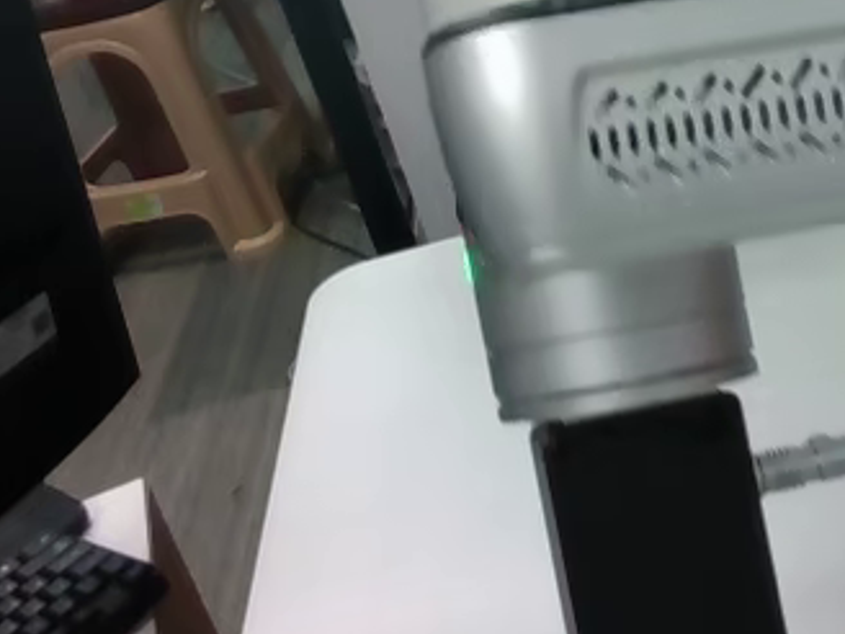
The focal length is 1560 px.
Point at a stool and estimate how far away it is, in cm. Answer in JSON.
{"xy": [215, 181], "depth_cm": 241.5}
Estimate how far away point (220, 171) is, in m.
2.41
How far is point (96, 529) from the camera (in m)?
0.99
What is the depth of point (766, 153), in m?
0.29
